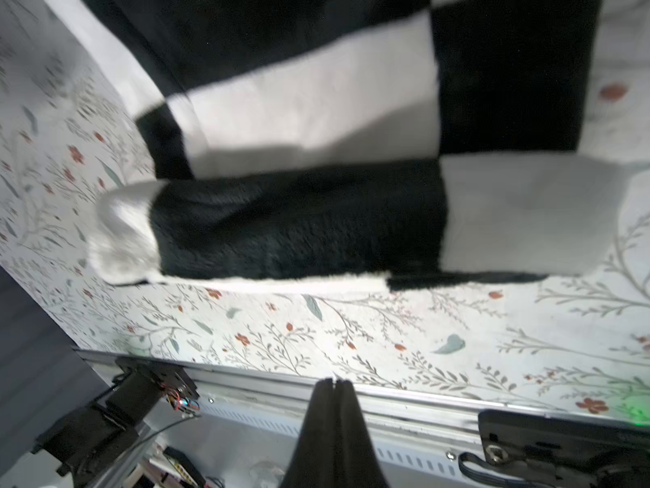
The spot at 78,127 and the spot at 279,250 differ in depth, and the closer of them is the spot at 279,250.
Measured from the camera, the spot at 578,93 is 3.9 in away.
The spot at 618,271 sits 5.0 in from the camera.
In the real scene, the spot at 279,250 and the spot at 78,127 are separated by 9.7 in, point to point.
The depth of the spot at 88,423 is 15.6 in.
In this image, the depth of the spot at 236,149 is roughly 6.9 in.
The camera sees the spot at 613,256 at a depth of 5.0 in.
